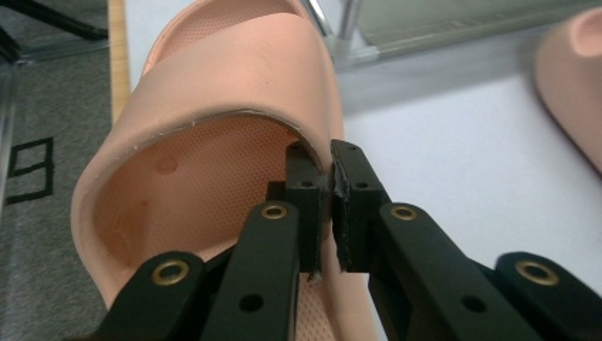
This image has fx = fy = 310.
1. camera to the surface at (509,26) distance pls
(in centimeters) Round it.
25 cm
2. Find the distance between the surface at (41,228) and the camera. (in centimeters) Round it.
81 cm
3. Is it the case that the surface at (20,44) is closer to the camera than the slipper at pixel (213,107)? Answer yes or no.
no
